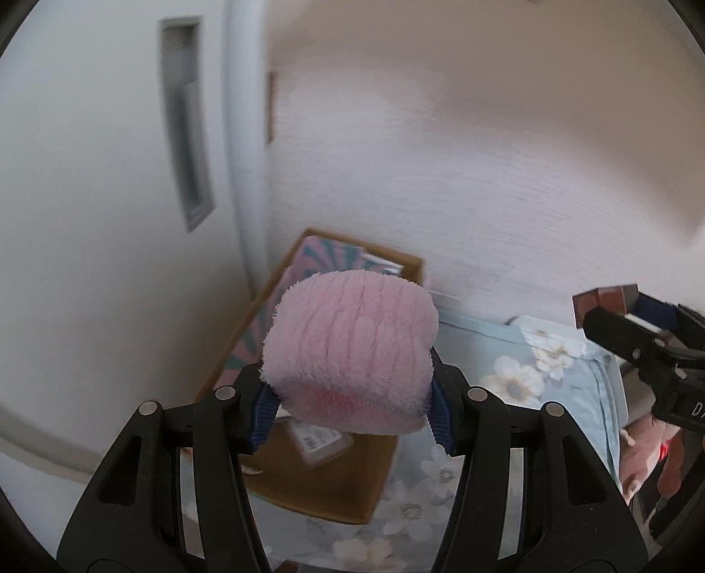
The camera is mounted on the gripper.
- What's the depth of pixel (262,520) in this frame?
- around 214 mm
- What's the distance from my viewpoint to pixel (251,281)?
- around 456 mm
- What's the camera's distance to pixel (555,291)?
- around 397 mm
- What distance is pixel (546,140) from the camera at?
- around 243 mm
